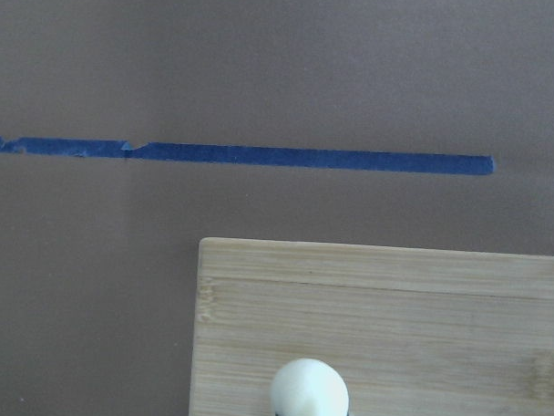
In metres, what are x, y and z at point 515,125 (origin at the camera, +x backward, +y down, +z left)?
(-0.217, -0.043, -0.123)

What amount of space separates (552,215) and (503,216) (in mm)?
24

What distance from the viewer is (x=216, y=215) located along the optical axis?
234 mm

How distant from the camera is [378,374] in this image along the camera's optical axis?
0.670ft

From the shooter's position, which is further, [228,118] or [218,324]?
[228,118]

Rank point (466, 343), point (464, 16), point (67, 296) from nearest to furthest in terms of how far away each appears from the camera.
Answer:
point (466, 343) < point (464, 16) < point (67, 296)

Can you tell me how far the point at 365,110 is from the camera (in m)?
0.226

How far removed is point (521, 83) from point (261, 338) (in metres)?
0.187

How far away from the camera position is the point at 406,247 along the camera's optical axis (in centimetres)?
22.1

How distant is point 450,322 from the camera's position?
20.2 centimetres

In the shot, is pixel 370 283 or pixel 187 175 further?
pixel 187 175

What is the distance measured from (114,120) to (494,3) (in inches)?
8.54

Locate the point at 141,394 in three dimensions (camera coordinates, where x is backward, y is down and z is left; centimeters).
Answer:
(-23.5, 10.4, 7.5)

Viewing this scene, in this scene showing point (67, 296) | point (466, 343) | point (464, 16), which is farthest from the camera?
point (67, 296)

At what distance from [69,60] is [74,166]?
0.063 meters

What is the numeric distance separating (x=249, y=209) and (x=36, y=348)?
0.487ft

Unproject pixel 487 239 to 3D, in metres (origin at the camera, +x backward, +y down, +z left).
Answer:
(-0.217, 0.016, -0.108)

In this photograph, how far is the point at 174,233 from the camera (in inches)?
9.30

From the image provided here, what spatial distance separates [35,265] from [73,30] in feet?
0.457

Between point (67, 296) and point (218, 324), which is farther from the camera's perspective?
point (67, 296)

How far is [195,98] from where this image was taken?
237 millimetres

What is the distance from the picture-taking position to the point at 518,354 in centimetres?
19.7

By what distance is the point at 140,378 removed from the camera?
0.235 m
